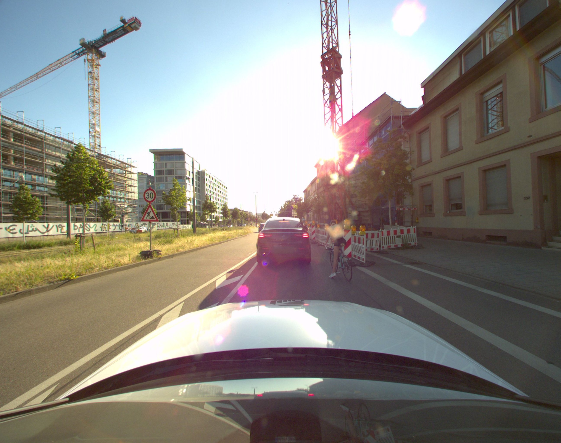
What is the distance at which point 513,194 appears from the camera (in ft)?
29.8

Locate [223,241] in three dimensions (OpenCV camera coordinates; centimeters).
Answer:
(-468, 158, 1610)

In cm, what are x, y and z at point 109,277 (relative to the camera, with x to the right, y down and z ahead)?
(-494, 159, 594)

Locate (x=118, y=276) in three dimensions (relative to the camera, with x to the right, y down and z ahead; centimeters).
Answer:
(-472, 160, 598)

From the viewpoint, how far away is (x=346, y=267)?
560 centimetres

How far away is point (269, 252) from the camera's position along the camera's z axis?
23.3 feet

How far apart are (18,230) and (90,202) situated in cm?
3565

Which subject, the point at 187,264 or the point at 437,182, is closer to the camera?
the point at 187,264

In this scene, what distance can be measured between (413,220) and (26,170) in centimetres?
5945

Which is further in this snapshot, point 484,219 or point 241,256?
point 484,219

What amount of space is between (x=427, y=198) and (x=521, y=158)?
5903mm

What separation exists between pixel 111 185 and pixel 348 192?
15756 millimetres

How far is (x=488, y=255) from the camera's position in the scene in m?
7.86

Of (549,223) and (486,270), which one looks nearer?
(486,270)

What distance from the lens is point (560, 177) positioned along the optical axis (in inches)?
323

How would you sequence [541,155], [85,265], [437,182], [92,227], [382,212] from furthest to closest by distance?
1. [92,227]
2. [382,212]
3. [437,182]
4. [541,155]
5. [85,265]

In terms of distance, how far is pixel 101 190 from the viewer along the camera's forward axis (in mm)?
11055

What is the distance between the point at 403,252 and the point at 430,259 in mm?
1842

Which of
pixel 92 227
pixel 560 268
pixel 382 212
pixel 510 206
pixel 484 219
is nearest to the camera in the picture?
pixel 560 268

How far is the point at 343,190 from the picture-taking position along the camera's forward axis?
1539 centimetres

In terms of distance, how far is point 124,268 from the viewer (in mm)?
6849

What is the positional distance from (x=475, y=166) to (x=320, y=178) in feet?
123

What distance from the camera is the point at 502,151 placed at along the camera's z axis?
938cm
